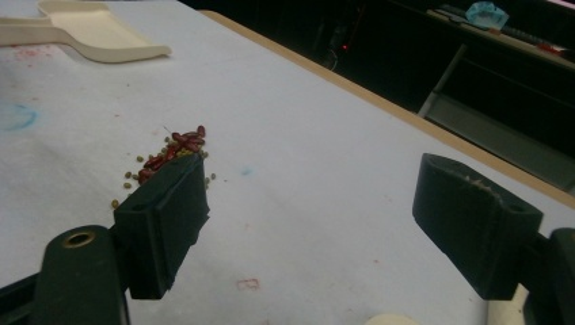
- 3D distance between the point at (x=187, y=308) and the point at (x=480, y=159): 17.9 inches
- closer: the point at (x=170, y=232) or the point at (x=364, y=67): the point at (x=170, y=232)
- nearest to cam (the point at (x=480, y=159)|the point at (x=465, y=39)): the point at (x=480, y=159)
- the point at (x=556, y=165) vs the point at (x=308, y=299) nearer: the point at (x=308, y=299)
- 3D dist the point at (x=556, y=165) to the point at (x=308, y=299): 69.8 inches
- Euclidean distance the point at (x=364, y=67) to the point at (x=170, y=232): 79.0 inches
- the point at (x=187, y=308) camera distance: 6.6 inches
